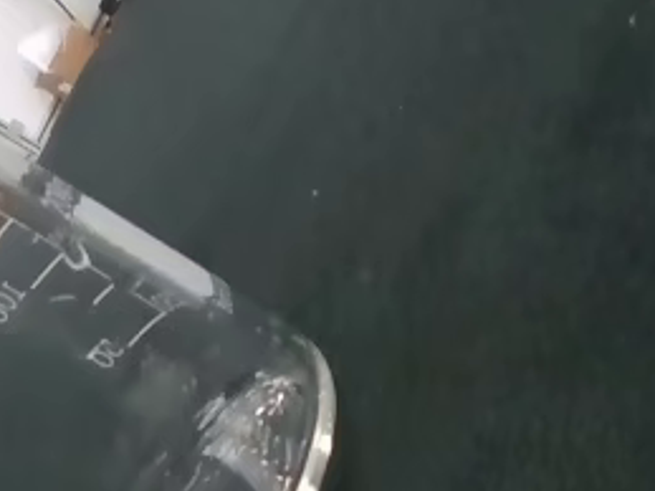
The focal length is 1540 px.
<question>Guess how far point x=3, y=444 is from the lens.
1: 18.2 cm 2: 29.5 cm 3: 47.8 cm</question>
<answer>1: 18.2 cm</answer>
<question>Camera distance of point x=312, y=365?
1: 37.6 cm 2: 20.4 cm 3: 6.0 cm 4: 11.1 cm</question>
<answer>2: 20.4 cm</answer>
<question>In terms of distance from the camera, by what margin does point x=142, y=191 exceed point x=603, y=11?
1: 18.3 cm 2: 42.8 cm 3: 28.0 cm 4: 65.3 cm</question>
<answer>1: 18.3 cm</answer>
<question>What depth would a depth sensor at the camera report for point x=183, y=145?
1: 72.1 cm 2: 37.5 cm 3: 19.6 cm</question>
<answer>2: 37.5 cm</answer>
<question>Out of point x=347, y=26 and point x=51, y=56, which one is the farther away?
1: point x=347, y=26 2: point x=51, y=56</question>
<answer>2: point x=51, y=56</answer>
<question>Tell me the distance between point x=142, y=191 and point x=603, y=11.
1: 42.3 cm 2: 4.5 cm 3: 20.1 cm 4: 9.6 cm</question>
<answer>3: 20.1 cm</answer>
